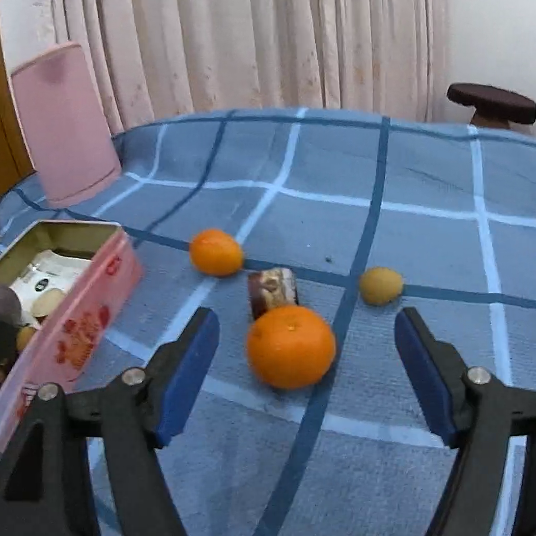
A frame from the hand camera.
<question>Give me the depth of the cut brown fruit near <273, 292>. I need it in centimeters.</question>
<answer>It's roughly 18.3 centimeters from the lens.</answer>
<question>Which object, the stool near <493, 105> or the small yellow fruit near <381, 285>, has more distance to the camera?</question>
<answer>The more distant is the stool.</answer>
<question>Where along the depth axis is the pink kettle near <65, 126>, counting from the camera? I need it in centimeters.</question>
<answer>That's 32.4 centimeters.</answer>
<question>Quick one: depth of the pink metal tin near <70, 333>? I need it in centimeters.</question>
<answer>Its depth is about 15.9 centimeters.</answer>
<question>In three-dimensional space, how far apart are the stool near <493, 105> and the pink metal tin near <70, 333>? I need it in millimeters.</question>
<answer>roughly 2041 millimeters</answer>
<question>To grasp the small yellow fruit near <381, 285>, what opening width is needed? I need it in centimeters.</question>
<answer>roughly 2.9 centimeters</answer>
